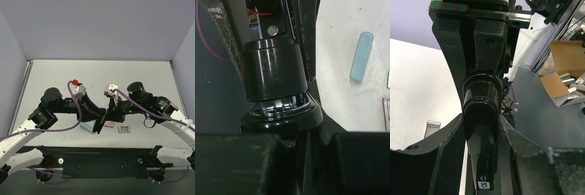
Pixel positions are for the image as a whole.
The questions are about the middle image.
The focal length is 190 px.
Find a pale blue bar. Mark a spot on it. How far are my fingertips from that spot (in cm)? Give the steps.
Where the fingertips would meet: at (308, 102), depth ≈ 14.9 cm
Pale blue bar: at (362, 55), depth ≈ 38.9 cm
Ahead = object depth - fingertip depth = 38.9 - 14.9 = 24.0 cm
Right of the fingertips ≈ 10.5 cm
Down from the fingertips ≈ -6.6 cm
Distance = √(ahead² + right² + down²) = √(24.0² + 10.5² + (-6.6)²) = 27.0 cm
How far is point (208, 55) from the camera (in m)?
0.56
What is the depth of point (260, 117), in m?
0.09
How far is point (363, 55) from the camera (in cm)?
38.9
